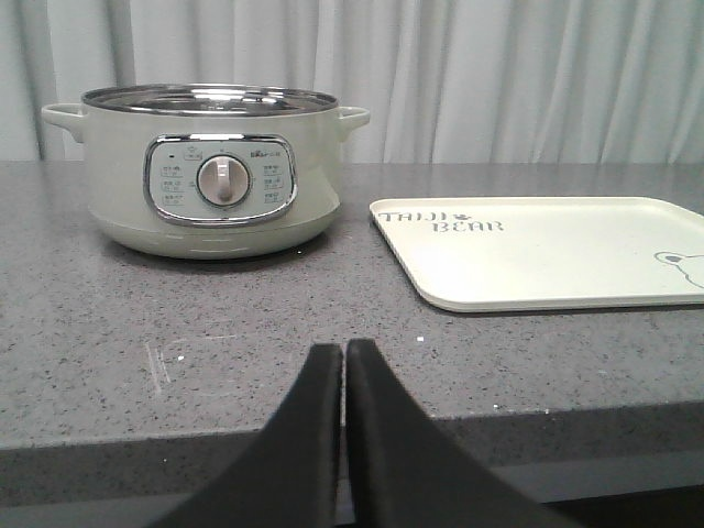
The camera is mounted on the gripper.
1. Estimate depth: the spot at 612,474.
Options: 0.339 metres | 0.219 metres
0.339 metres
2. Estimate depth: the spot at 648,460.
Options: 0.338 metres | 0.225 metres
0.338 metres
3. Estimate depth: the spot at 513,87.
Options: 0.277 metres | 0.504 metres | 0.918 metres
0.918 metres
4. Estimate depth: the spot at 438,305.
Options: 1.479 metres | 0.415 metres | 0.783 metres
0.415 metres
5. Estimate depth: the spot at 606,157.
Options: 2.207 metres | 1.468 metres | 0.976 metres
0.976 metres
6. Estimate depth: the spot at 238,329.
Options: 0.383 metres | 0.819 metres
0.383 metres
